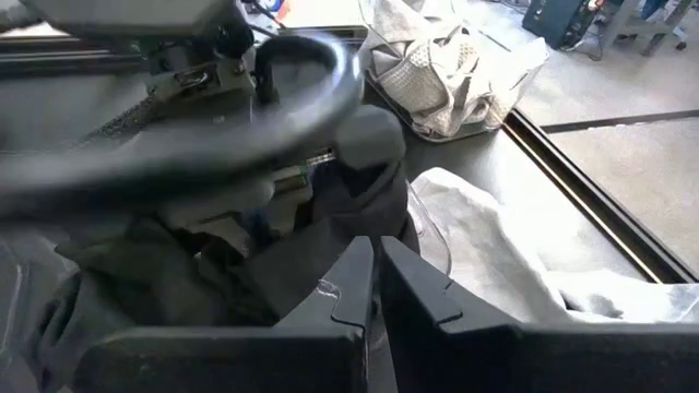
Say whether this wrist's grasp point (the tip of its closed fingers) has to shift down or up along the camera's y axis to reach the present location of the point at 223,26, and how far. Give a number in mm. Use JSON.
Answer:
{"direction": "up", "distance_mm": 95}

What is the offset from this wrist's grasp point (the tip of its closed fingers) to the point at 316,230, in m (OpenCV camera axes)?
(-0.029, 0.004, 0.097)

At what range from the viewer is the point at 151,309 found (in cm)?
22.1

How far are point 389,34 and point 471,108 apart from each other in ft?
0.50

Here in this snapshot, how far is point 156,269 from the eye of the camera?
22.2 cm

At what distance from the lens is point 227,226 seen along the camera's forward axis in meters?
0.19

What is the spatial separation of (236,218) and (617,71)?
3387mm

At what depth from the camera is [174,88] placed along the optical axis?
16.6 centimetres

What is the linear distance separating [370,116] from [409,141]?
278 mm

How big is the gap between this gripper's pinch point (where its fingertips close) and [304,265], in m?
0.11

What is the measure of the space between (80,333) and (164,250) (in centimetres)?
6.5

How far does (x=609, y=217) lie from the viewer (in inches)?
15.58

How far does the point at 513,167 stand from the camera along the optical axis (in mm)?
448

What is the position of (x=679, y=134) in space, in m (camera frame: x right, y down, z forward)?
(2.031, -0.354, 2.138)

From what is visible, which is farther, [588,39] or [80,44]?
[588,39]

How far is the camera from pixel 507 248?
0.952ft

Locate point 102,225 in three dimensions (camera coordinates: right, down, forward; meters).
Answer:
(-0.132, 0.018, 0.189)

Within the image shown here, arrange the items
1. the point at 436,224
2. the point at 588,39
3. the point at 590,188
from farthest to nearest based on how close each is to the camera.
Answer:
1. the point at 588,39
2. the point at 590,188
3. the point at 436,224

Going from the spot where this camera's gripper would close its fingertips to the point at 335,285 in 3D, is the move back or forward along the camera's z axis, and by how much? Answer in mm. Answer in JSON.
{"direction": "back", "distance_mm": 37}

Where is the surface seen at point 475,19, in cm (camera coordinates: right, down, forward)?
(112.3, -152.0, 307.6)

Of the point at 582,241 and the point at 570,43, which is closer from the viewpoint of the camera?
the point at 582,241

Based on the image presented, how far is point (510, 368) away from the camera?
40mm

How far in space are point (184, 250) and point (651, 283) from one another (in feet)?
1.40

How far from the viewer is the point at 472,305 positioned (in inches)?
2.57

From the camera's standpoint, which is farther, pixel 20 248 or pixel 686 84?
pixel 686 84

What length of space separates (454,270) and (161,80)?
0.27 metres

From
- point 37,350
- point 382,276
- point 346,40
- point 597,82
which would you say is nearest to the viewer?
point 382,276
